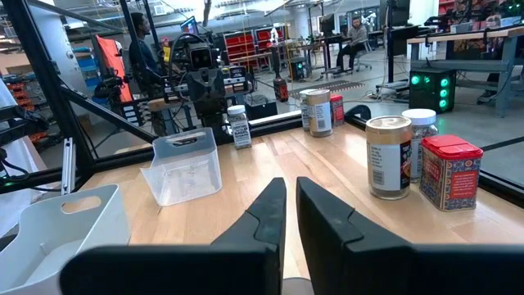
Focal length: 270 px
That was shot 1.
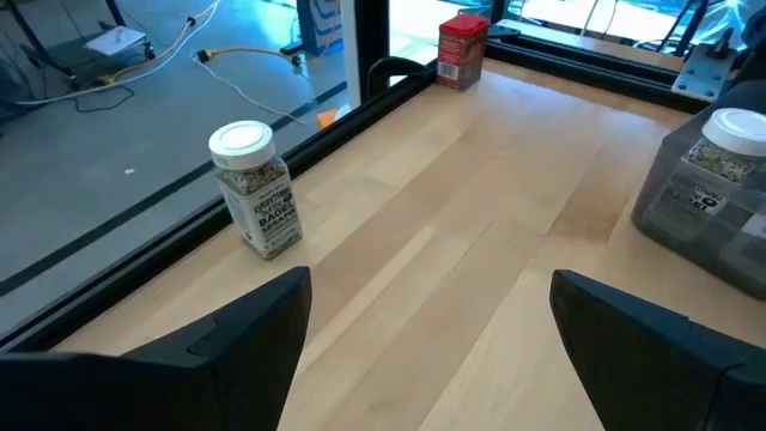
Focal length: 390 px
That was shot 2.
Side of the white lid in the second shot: left.
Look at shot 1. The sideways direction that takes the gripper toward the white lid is right.
